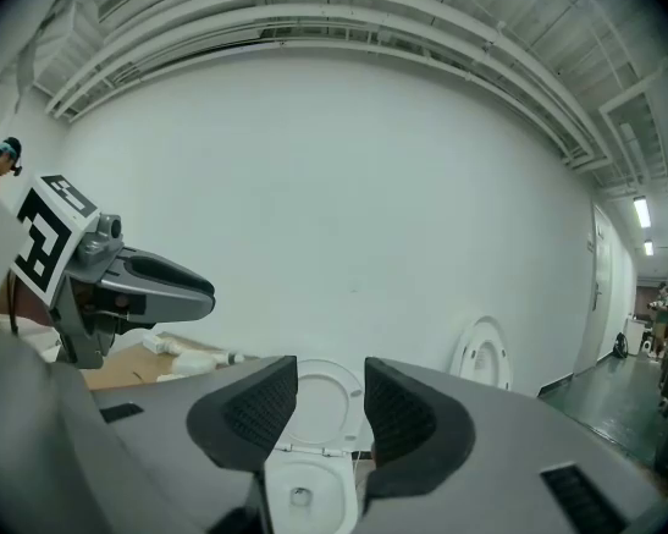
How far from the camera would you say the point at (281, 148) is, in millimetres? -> 839 millimetres
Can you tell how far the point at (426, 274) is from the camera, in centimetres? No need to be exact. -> 86 centimetres
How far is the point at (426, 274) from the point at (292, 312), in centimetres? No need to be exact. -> 67 centimetres
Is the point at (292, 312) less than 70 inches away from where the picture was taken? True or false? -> true
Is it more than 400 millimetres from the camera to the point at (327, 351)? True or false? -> true
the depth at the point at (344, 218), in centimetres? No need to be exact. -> 84 centimetres
